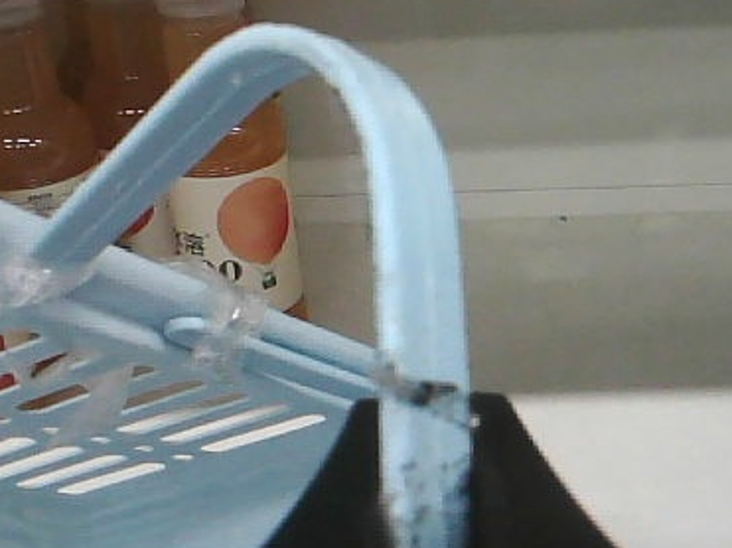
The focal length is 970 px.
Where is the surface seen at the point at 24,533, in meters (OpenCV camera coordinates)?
(-0.108, 0.082, 0.326)

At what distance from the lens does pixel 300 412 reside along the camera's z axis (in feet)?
0.761

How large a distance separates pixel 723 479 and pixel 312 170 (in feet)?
1.075

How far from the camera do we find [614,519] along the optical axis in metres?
0.390

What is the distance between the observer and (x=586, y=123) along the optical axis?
2.055ft

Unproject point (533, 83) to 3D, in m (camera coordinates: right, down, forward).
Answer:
(0.108, -0.123, 0.617)

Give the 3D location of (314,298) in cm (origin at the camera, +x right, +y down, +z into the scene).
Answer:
(-2.8, 1.3, 52.5)

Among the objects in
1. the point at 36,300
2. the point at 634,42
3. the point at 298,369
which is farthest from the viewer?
the point at 634,42

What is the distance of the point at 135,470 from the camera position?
11.35 inches

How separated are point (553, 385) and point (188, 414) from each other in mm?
276

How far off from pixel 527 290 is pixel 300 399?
1.108 feet

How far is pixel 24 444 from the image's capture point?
0.904 ft

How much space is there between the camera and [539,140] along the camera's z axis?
63.6cm

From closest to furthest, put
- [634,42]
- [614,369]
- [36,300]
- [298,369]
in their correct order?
[36,300] < [298,369] < [614,369] < [634,42]

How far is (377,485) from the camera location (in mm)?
93

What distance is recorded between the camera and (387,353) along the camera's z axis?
99 mm

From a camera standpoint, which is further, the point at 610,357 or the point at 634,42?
the point at 634,42

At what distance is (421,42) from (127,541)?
38.5cm

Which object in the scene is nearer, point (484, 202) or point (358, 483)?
point (358, 483)

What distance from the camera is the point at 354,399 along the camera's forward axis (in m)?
0.228

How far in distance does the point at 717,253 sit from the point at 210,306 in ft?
1.499

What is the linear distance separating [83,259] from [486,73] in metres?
0.485
